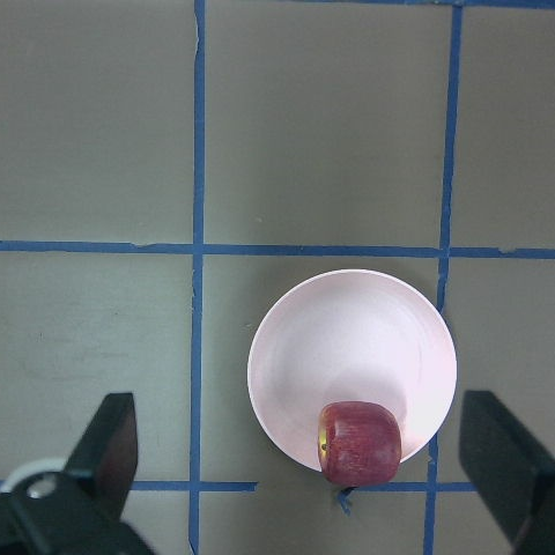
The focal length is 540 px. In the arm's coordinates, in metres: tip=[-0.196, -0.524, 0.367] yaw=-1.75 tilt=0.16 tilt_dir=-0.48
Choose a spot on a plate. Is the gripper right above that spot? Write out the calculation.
Plate: pixel (353, 334)
Where the gripper would land: (261, 293)
Error right in the image ≈ 0.090 m
Error up in the image ≈ -0.041 m
Image right, in the arm's axes = (cos(yaw), sin(yaw)) = (cos(-1.75), sin(-1.75)) = (-0.178, -0.984)
Image up, in the arm's axes = (-sin(yaw), cos(yaw)) = (0.984, -0.178)
Move = error right · image right + error up · image up = 0.090 · (-0.178, -0.984) + (-0.041) · (0.984, -0.178) = (-0.056, -0.081) m
New position = tip + move = (-0.196, -0.524) + (-0.056, -0.081) = (-0.252, -0.605) m
Length of the move = √((-0.056)² + (-0.081)²) = 0.098 m
Lined up (within 0.02 m)? 0.098 ≥ 0.02, so no
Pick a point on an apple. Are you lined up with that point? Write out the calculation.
Apple: pixel (360, 450)
Where the gripper would land: (261, 293)
Error right in the image ≈ 0.081 m
Error up in the image ≈ -0.128 m
Image right, in the arm's axes = (cos(yaw), sin(yaw)) = (cos(-1.75), sin(-1.75)) = (-0.178, -0.984)
Image up, in the arm's axes = (-sin(yaw), cos(yaw)) = (0.984, -0.178)
Move = error right · image right + error up · image up = 0.081 · (-0.178, -0.984) + (-0.128) · (0.984, -0.178) = (-0.140, -0.057) m
New position = tip + move = (-0.196, -0.524) + (-0.140, -0.057) = (-0.336, -0.581) m
Length of the move = √((-0.140)² + (-0.057)²) = 0.151 m
Lined up (within 0.02 m)? 0.151 ≥ 0.02, so no
